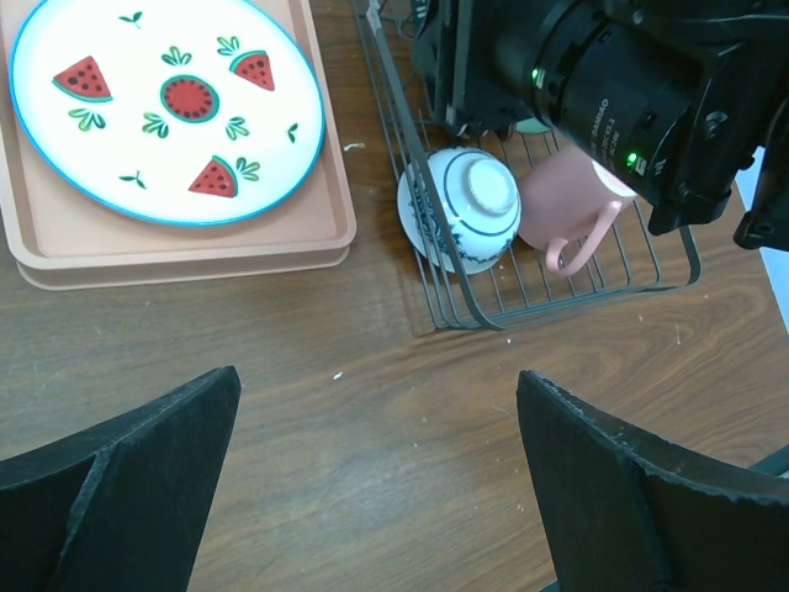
whats the distance gripper tips -> the pink mug
Report lengths in centimeters. Leave out the unit.
Answer: 31.6
Work out how far left or right the pink tray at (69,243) is from the claw. Report lengths in centimeters.
Answer: left: 21.0
How far does the arm still need to advance before the fingertips are even with the pink tray? Report lengths in centimeters. Leave out the unit.
Answer: 15.8
